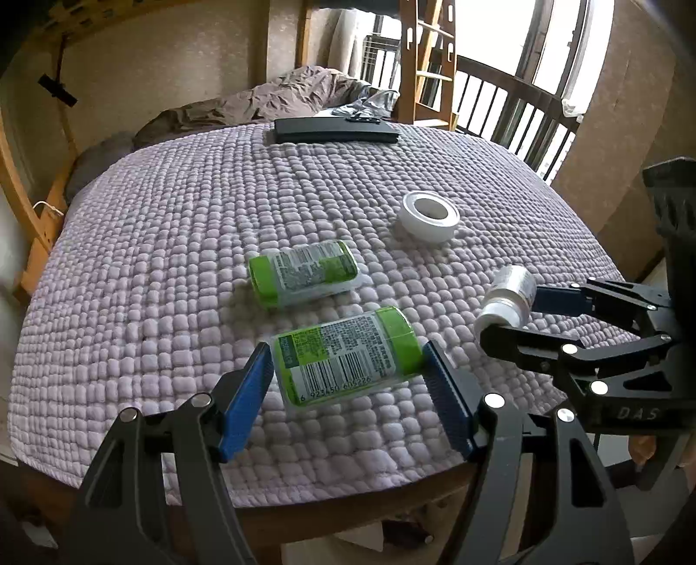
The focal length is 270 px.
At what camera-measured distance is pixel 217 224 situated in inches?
7.27

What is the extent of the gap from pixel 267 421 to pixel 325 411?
0.03m

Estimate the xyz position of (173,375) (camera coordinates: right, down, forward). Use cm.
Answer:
(-9.1, 4.9, 11.5)

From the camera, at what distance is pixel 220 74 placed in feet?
4.72

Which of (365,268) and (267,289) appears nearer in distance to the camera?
(267,289)

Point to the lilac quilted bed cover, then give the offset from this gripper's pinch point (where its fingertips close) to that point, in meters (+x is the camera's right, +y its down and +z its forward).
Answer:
(174, 244), offset (-0.127, -0.065, 0.039)

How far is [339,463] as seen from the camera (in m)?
0.10

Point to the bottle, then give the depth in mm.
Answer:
(507, 296), 127 mm

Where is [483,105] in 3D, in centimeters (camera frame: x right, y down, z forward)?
(101.7, -131.4, 144.4)

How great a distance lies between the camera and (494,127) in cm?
148.3

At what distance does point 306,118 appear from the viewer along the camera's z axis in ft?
1.00

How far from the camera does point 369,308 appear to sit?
156 mm

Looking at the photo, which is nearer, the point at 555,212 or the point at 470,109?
the point at 555,212

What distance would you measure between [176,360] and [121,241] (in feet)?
0.44

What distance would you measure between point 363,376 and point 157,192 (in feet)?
0.84

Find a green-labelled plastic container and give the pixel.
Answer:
[344,354]

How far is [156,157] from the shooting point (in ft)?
0.83

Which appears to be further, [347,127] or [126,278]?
[347,127]

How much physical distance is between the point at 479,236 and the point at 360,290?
0.419 ft

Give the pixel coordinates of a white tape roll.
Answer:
(431, 216)

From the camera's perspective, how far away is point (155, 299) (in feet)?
0.46
